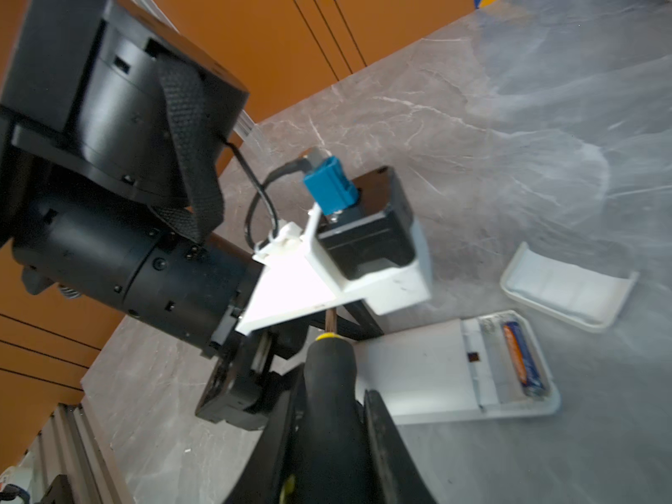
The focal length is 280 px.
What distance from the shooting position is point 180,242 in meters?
0.144

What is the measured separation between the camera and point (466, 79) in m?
0.349

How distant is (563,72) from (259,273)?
1.074ft

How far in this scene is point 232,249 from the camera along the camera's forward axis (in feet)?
0.527

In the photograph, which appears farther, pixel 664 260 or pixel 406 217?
pixel 664 260

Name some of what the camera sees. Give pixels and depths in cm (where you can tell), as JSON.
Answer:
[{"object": "battery", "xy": [523, 363], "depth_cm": 16.0}, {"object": "black-and-yellow-handled screwdriver", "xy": [328, 357]}]

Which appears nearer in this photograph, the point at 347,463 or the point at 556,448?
the point at 347,463

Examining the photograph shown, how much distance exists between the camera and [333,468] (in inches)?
2.55

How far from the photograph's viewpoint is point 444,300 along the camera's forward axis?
21.5cm

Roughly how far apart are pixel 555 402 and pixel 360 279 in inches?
5.07

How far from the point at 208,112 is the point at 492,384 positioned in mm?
193

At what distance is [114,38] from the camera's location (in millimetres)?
93

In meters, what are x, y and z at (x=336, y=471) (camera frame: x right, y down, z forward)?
(0.000, 0.046, 0.064)

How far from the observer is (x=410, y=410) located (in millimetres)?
177

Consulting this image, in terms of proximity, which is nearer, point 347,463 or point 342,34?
point 347,463

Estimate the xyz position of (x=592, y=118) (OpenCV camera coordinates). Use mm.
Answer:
(203, -99, 226)

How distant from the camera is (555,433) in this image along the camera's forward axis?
14.7 cm

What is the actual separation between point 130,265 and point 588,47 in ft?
1.331
